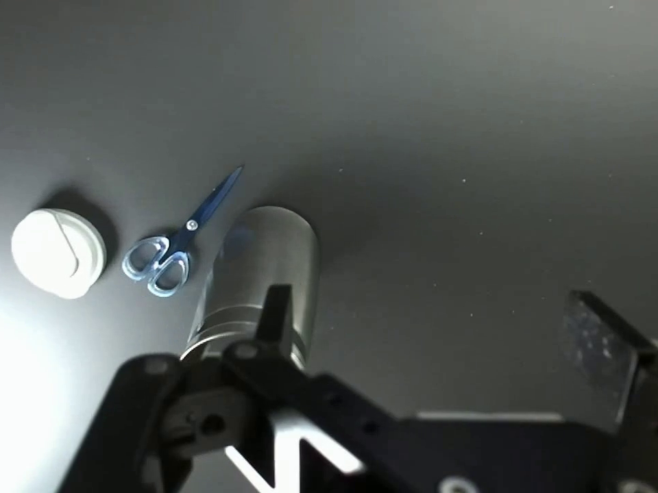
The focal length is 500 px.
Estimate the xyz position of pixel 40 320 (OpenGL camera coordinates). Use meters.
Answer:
(-0.309, -0.079, -0.543)

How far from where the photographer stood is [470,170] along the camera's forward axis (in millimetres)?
492

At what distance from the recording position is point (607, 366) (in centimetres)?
13.4

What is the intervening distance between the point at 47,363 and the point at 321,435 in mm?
580

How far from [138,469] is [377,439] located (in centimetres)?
3.9

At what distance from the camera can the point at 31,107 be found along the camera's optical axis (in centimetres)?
46.0

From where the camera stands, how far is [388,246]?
0.52 metres

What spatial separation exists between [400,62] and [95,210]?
32.5 centimetres

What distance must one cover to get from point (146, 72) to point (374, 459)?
1.483ft

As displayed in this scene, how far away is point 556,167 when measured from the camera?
493mm

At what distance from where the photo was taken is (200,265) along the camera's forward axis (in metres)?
0.52

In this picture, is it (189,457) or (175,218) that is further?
(175,218)

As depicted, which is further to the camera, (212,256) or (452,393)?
(452,393)

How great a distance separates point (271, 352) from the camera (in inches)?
4.62

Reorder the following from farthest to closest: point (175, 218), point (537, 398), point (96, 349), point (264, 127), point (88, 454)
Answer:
point (537, 398)
point (96, 349)
point (175, 218)
point (264, 127)
point (88, 454)

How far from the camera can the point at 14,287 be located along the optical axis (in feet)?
1.73

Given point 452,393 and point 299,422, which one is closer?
point 299,422

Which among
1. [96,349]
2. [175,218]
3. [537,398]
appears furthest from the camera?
[537,398]

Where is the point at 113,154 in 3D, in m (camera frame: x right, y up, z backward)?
(-0.203, 0.087, -0.477)

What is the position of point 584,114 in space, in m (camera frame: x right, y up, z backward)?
(0.242, 0.125, -0.475)

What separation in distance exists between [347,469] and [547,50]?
47.1 centimetres

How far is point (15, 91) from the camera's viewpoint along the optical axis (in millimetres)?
454

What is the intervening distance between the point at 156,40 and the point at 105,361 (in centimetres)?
34.7
